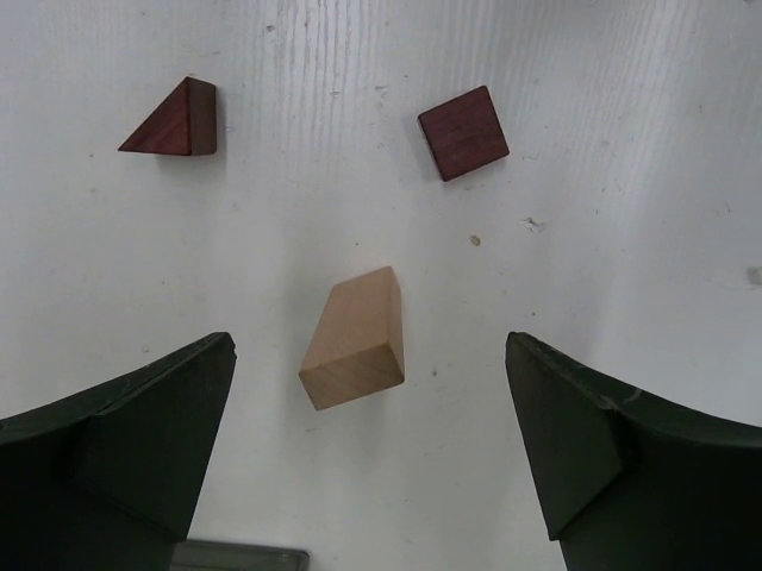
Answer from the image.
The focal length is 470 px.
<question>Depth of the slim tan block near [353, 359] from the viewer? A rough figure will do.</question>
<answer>0.14 m.</answer>
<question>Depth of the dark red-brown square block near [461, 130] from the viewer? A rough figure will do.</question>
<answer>0.19 m.</answer>
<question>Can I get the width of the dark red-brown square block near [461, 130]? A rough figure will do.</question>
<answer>0.03 m.</answer>
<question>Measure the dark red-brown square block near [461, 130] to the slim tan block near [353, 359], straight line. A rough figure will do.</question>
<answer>0.11 m.</answer>
